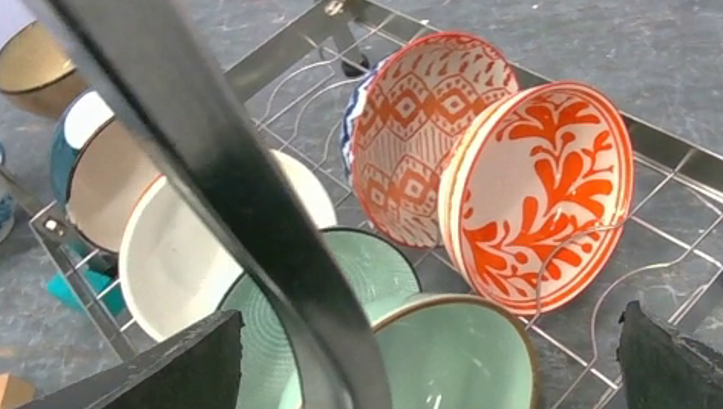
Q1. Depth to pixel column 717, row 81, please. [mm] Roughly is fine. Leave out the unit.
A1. 442

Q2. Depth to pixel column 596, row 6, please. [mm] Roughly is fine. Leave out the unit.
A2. 536

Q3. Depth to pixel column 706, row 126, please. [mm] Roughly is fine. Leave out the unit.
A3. 421

